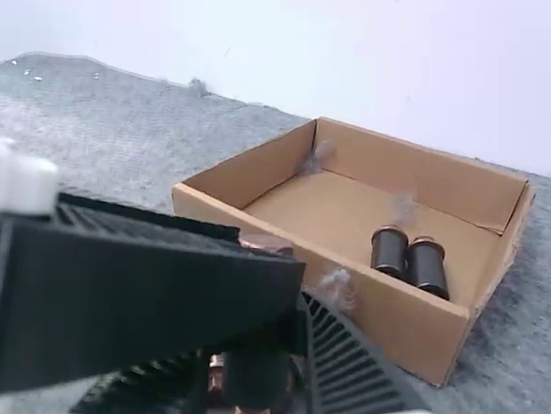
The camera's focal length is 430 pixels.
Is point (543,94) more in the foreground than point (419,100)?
yes
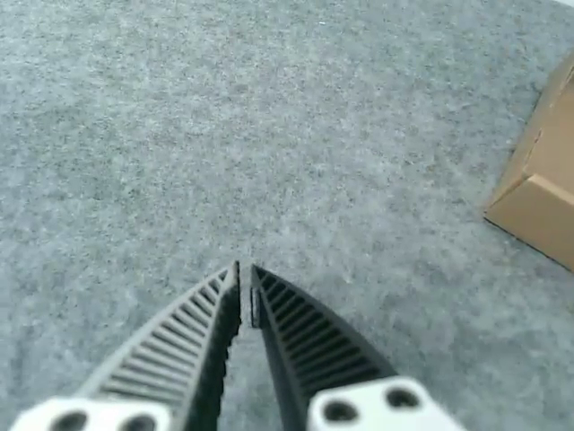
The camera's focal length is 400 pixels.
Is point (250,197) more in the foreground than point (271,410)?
no
